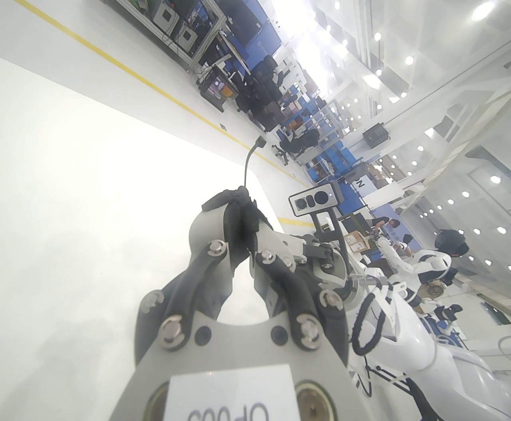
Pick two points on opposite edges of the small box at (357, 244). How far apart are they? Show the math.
Real span ≈ 27.1 cm
Opposite edges: (352, 232), (361, 252)
Apparent span = √((361 − 352)² + (252 − 232)²) = 22 px
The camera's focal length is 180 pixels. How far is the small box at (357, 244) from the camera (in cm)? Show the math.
Depth = focal length × real span ÷ apparent span = 180 × 27.1 ÷ 22 = 221.7 cm
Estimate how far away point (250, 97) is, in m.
3.935
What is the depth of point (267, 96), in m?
3.989
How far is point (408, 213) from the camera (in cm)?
656.3
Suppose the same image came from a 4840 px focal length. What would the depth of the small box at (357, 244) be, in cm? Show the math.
Depth = focal length × real span ÷ apparent span = 4840 × 27.1 ÷ 22 = 5962.0 cm
